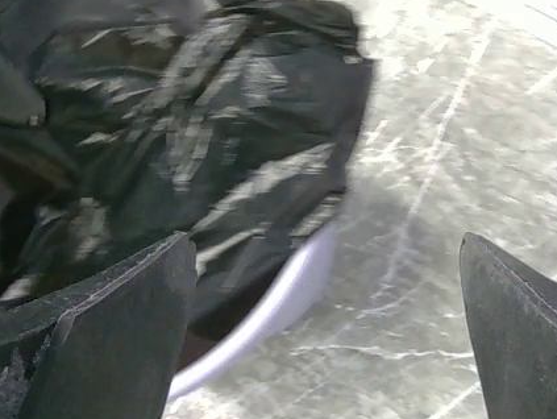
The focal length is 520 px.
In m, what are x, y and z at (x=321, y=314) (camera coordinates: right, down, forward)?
(0.041, 0.097, 0.488)

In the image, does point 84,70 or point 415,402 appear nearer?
point 84,70

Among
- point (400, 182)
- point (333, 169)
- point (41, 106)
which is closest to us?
point (333, 169)

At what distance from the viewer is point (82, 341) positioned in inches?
3.63

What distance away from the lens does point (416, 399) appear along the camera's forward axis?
0.455m

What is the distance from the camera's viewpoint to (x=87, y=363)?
0.310ft

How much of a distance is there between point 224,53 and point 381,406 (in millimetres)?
352

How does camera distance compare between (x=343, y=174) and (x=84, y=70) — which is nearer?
(x=343, y=174)

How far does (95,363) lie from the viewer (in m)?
0.097

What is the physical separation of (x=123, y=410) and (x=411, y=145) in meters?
0.441

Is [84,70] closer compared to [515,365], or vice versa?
[515,365]

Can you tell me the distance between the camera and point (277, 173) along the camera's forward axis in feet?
0.744

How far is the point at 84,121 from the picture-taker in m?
0.261

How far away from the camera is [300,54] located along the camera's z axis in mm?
231

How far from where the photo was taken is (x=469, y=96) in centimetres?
50.4

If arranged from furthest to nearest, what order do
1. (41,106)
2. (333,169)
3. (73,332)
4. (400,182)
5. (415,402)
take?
(400,182), (415,402), (41,106), (333,169), (73,332)

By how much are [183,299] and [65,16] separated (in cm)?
18.9

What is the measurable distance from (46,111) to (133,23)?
6.0cm

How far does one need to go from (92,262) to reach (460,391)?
340mm

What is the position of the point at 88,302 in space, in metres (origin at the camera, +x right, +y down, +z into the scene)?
(-0.034, 0.016, 0.098)

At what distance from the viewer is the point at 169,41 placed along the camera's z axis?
25.6 cm

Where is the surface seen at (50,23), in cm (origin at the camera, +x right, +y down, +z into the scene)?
(-11.2, -9.2, 26.4)

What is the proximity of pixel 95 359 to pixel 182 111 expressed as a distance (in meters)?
0.159
